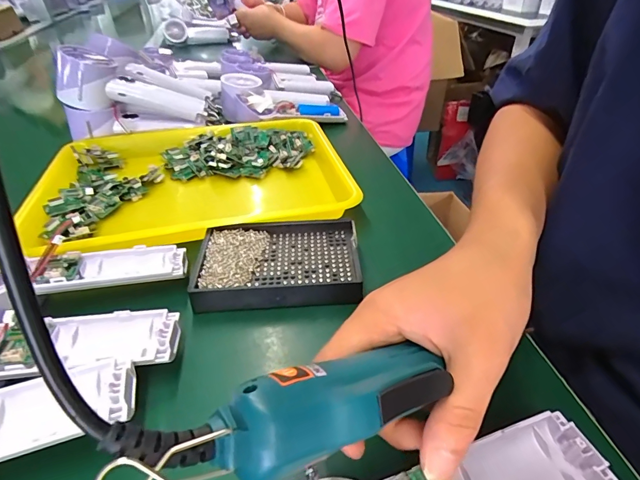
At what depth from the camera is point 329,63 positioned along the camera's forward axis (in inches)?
35.74

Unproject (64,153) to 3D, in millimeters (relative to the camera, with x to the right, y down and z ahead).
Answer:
(-300, -102, 465)

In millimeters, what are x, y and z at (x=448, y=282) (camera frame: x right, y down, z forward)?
(66, 22, 193)

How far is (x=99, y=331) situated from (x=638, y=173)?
35.9 cm

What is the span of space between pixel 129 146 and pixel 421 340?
1.597ft

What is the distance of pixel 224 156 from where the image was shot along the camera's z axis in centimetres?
46.6

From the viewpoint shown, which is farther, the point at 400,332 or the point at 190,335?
the point at 190,335

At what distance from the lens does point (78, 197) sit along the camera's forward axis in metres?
0.42

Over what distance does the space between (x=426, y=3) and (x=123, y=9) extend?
1697mm

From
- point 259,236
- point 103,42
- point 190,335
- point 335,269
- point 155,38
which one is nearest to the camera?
point 190,335

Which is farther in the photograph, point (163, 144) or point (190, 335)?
point (163, 144)

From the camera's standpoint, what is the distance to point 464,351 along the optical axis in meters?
0.17

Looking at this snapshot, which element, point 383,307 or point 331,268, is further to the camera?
point 331,268

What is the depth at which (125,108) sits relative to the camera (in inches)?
20.71

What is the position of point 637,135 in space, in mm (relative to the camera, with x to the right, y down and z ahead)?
(184, -60, 212)

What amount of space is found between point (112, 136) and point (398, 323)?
1.597ft

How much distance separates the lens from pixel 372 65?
3.109ft

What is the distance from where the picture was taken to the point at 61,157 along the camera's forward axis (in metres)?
0.46

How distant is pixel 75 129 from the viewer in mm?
520

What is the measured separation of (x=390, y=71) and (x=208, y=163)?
2.163ft

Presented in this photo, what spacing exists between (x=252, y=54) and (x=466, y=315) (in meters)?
0.69

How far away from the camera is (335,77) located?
3.232 ft

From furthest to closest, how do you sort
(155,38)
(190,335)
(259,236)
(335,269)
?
1. (155,38)
2. (259,236)
3. (335,269)
4. (190,335)
